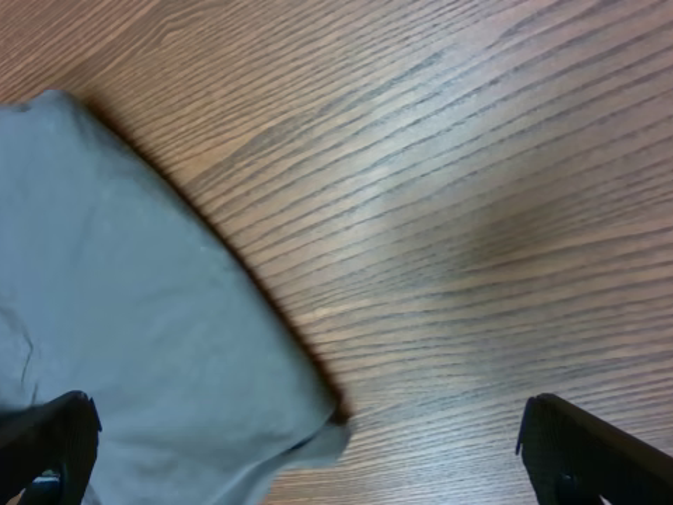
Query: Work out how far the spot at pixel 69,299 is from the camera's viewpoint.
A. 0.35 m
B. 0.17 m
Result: A. 0.35 m
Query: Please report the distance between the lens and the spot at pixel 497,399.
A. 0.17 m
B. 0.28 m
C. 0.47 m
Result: B. 0.28 m
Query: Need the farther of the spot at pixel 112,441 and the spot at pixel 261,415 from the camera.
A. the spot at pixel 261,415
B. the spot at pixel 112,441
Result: B. the spot at pixel 112,441
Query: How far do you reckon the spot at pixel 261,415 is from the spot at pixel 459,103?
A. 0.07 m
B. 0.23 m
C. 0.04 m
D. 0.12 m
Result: B. 0.23 m
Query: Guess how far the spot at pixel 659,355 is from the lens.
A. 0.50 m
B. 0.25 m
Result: B. 0.25 m
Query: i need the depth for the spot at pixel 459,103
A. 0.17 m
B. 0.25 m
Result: B. 0.25 m
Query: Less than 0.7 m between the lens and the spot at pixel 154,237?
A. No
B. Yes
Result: B. Yes
